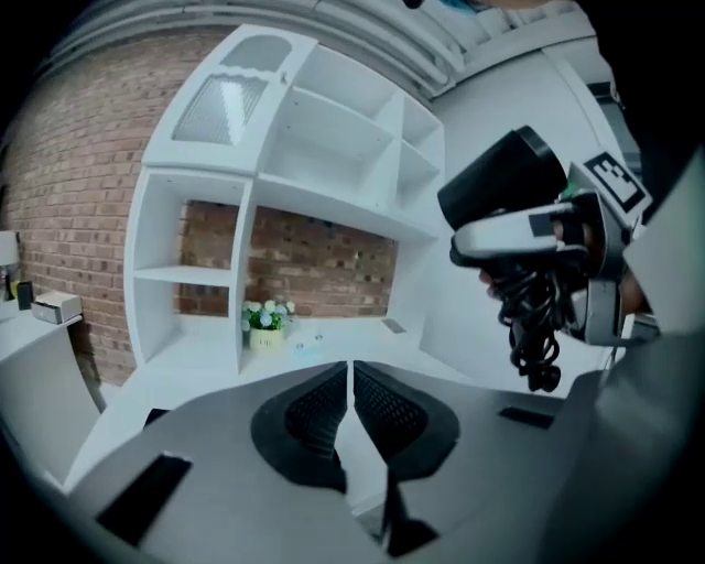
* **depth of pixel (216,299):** 55.6 cm.
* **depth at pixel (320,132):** 50.5 cm.
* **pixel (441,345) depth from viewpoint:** 78.0 cm.
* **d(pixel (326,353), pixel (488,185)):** 62.2 cm.
